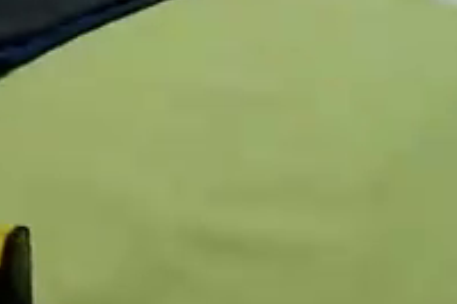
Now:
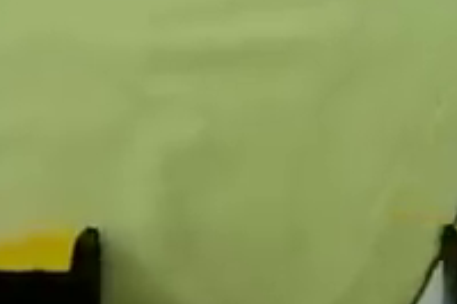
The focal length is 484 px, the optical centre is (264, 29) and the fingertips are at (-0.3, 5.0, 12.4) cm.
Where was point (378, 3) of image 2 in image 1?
[399, 227]
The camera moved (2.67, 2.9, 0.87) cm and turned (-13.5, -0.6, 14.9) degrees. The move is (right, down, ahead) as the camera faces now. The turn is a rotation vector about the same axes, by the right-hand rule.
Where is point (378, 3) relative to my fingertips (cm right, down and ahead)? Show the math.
In image 1: (399, 227)
Lens distortion: too large to triangulate
Depth: about 18.4 cm
Right of the camera = (x - centre x) * depth / focal length = (378 - 264) * 18.4 / 484 = 4.3 cm
Down from the camera = (y - centre y) * depth / focal length = (3 - 29) * 18.4 / 484 = -1.0 cm
From the fingertips = (right, down, depth) - fingertips = (4.3, -1.0, 18.4) - (-0.3, 5.0, 12.4) = (4.6, -6.0, 6.0) cm
Is that point where the fingertips would close? no
